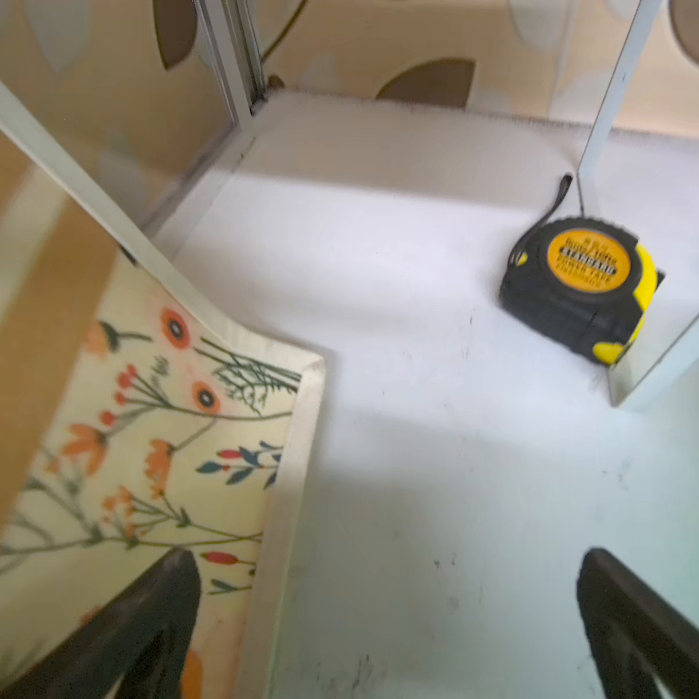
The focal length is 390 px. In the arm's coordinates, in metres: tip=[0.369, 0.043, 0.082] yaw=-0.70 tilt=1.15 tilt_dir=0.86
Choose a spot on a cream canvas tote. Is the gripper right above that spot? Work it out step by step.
Cream canvas tote: pixel (170, 424)
Where the gripper would land: (383, 616)
Offset right in the image ~ -0.069 m
Offset up in the image ~ 0.042 m
Image right, in the arm's axes = (cos(yaw), sin(yaw)) = (cos(-0.70), sin(-0.70)) = (0.765, -0.644)
Image up, in the arm's axes = (-sin(yaw), cos(yaw)) = (0.644, 0.765)
Move = offset right * image right + offset up * image up = -0.069 * (0.765, -0.644) + 0.042 * (0.644, 0.765) = (-0.026, 0.077) m
New position = tip + move = (0.369, 0.043) + (-0.026, 0.077) = (0.343, 0.120) m
Distance to move = sqrt((-0.026)**2 + 0.077**2) = 0.081 m
Lined up (within 0.02 m)? 0.081 >= 0.02, so no
